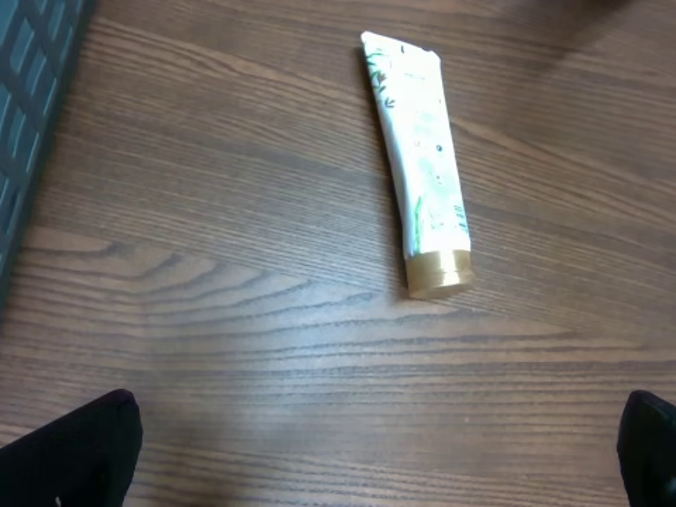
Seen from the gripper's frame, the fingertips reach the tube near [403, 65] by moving 2 cm to the right, 5 cm up and 32 cm forward.
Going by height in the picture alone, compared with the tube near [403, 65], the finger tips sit lower.
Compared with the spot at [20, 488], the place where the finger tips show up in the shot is higher.
